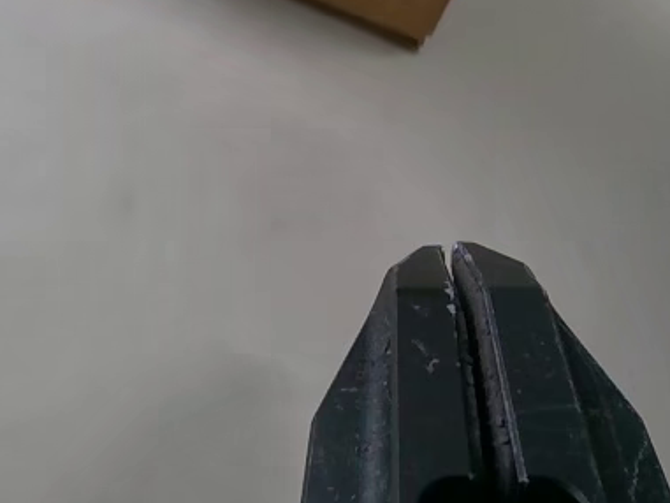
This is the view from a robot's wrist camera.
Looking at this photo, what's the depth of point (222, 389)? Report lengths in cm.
~11 cm.
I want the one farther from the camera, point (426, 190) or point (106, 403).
Point (426, 190).
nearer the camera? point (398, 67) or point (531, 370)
Point (531, 370).
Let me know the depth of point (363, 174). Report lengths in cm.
~14 cm.
